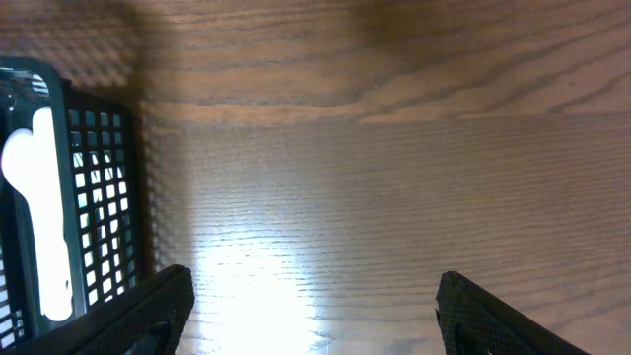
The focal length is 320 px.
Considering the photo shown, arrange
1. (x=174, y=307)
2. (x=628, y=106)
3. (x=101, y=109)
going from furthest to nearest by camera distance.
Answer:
(x=628, y=106) → (x=101, y=109) → (x=174, y=307)

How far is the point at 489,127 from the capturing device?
240mm

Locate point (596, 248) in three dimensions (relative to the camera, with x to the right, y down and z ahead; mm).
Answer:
(223, 56, 248)

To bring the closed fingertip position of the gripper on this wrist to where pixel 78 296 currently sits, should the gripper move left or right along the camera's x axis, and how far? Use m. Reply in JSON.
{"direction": "left", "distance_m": 0.130}

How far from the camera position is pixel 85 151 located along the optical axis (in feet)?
0.613

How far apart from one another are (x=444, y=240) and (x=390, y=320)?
0.263 feet

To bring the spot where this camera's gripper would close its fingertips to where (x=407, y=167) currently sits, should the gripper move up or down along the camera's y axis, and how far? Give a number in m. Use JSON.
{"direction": "up", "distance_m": 0.042}

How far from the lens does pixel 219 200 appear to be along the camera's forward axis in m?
0.256

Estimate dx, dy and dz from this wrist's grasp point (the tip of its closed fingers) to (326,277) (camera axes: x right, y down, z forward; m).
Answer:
(0.012, 0.048, 0.166)

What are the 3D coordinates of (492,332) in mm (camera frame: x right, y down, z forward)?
(38, 33, 68)

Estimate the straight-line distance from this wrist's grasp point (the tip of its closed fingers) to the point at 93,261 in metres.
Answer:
0.167

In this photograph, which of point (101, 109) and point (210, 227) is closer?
point (101, 109)

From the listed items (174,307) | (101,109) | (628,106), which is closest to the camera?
(174,307)

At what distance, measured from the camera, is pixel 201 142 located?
25.1 cm

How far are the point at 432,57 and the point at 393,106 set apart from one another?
0.045 m

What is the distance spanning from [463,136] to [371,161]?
72mm

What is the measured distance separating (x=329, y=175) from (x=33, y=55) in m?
0.250

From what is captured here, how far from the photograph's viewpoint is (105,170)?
21.1 cm

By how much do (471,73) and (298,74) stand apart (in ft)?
0.423

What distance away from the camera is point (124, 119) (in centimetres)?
23.9

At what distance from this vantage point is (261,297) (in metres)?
0.266

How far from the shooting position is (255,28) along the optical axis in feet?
0.781

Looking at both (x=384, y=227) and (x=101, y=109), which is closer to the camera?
(x=101, y=109)

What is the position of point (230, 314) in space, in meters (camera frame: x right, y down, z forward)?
(-0.069, 0.116, 0.269)

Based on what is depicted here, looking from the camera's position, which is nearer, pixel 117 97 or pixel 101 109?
pixel 101 109

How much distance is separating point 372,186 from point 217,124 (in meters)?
0.130

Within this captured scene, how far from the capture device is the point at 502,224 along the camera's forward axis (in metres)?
0.249
